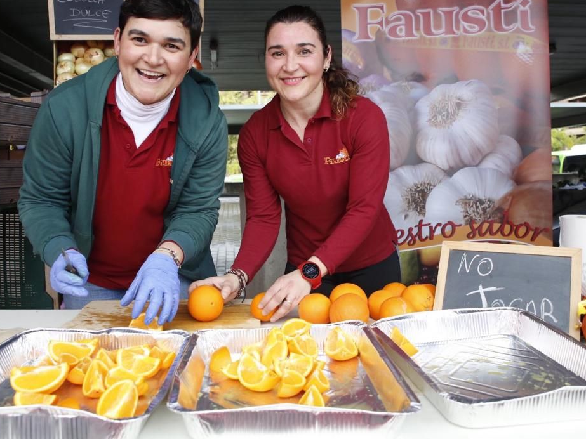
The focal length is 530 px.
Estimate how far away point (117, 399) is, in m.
1.081
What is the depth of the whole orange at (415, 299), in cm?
177.2
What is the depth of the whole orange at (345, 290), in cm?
182.8
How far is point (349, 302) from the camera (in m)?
1.677
